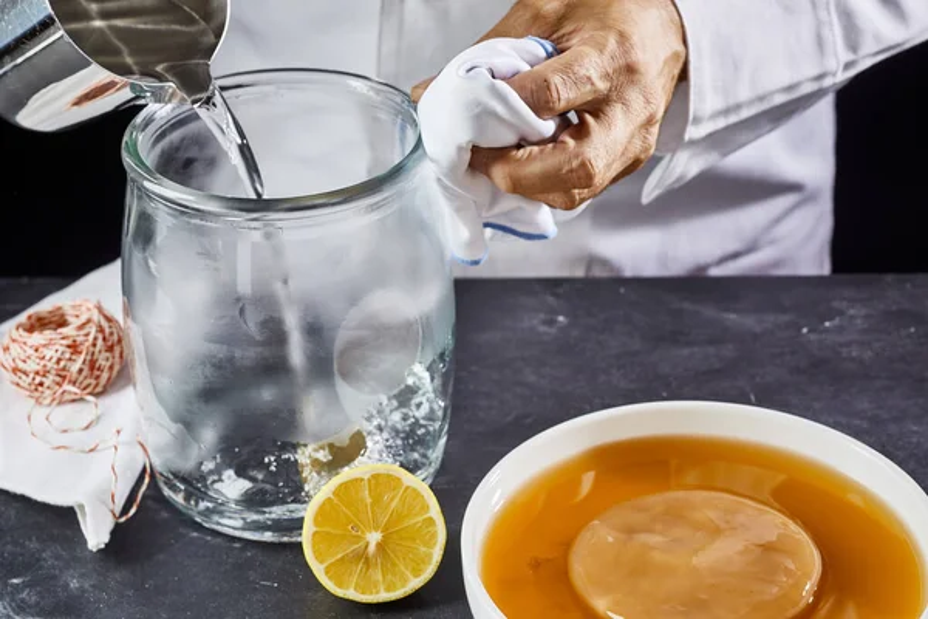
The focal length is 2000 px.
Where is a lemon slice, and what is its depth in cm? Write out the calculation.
Position in the image: (373, 534)
Endpoints: (307, 556), (440, 512)
Size in pixels = √((440 − 307)² + (556 − 512)²) = 140 px
Physical size ≈ 6.2 cm
Depth = focal length × physical size ÷ size in pixels = 2000 × 6.2 ÷ 140 = 88.6 cm
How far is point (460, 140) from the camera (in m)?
0.877
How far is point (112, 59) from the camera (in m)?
0.866
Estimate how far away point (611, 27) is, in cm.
96.2
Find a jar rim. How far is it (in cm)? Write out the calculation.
Position in the image: (265, 205)
Endpoints: (126, 167), (423, 149)
Size in pixels = √((423 − 126)² + (167 − 149)²) = 298 px
Physical size ≈ 12.9 cm
Depth = focal length × physical size ÷ size in pixels = 2000 × 12.9 ÷ 298 = 86.6 cm
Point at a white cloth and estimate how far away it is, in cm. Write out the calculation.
Position in the image: (486, 126)
Endpoints: (483, 260), (486, 41)
Size in pixels = √((486 − 483)² + (260 − 41)²) = 219 px
Physical size ≈ 9.7 cm
Depth = focal length × physical size ÷ size in pixels = 2000 × 9.7 ÷ 219 = 88.6 cm
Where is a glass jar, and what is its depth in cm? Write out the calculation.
Position in the image: (285, 297)
Endpoints: (276, 539), (294, 70)
Size in pixels = √((294 − 276)² + (539 − 70)²) = 469 px
Physical size ≈ 21.8 cm
Depth = focal length × physical size ÷ size in pixels = 2000 × 21.8 ÷ 469 = 93.0 cm
